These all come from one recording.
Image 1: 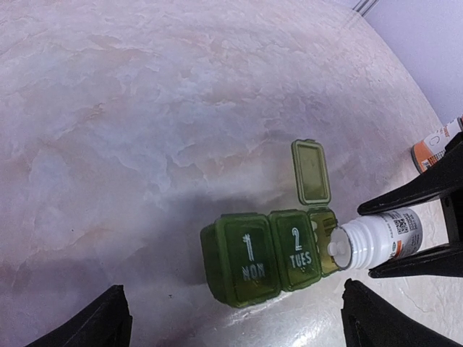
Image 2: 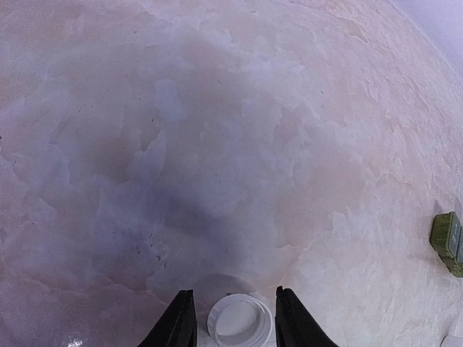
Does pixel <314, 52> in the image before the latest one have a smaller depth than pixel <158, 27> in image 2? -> no
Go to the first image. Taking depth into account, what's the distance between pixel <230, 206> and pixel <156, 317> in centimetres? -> about 7.5 cm
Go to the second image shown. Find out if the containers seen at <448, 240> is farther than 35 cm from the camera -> no
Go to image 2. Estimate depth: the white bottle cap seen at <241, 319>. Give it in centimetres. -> about 11.4 cm
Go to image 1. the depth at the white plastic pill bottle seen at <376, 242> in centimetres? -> about 11.9 cm
